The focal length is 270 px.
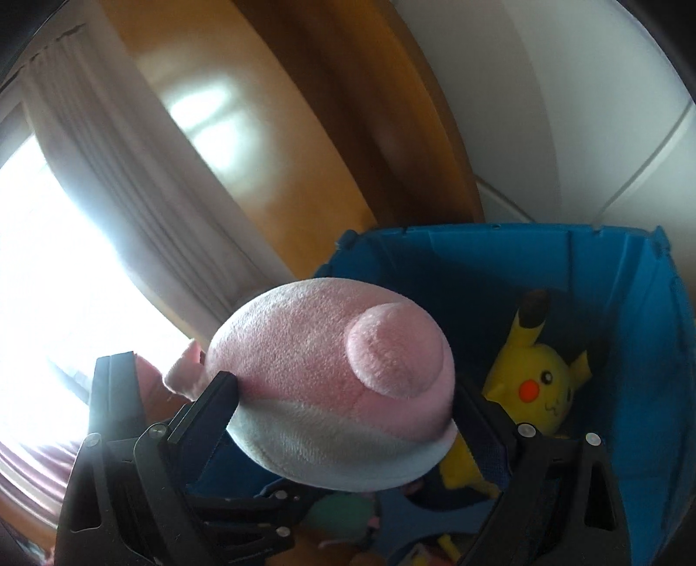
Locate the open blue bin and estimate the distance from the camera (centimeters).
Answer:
(478, 270), 28.9 centimeters

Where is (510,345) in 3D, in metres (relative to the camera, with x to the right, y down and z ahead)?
(0.214, 0.062, 0.290)

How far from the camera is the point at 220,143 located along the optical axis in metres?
0.373

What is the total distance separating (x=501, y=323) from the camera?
1.053 ft

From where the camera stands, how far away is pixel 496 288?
290 mm

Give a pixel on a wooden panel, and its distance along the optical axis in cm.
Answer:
(269, 143), 32.6 cm

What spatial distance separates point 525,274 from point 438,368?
0.235 meters

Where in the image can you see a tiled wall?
(587, 109)

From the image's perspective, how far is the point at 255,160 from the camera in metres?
0.370

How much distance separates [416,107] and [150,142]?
1041mm

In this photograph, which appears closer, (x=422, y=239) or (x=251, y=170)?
(x=422, y=239)

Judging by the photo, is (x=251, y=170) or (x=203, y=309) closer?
(x=251, y=170)

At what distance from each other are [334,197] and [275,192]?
12.0 cm

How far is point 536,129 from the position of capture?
9.39 inches

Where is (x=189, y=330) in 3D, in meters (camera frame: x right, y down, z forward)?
(-0.589, 0.130, 0.909)

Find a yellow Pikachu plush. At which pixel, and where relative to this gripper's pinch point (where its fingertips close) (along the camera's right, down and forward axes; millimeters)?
[539, 383], offset (223, 62, 104)

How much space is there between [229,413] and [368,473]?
6.4cm

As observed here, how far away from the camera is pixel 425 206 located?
343 millimetres

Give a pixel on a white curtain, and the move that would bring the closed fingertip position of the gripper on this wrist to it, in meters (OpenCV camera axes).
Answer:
(130, 209), offset (-0.742, -0.342, 0.556)

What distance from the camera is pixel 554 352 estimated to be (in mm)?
263

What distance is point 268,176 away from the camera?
38.8 cm
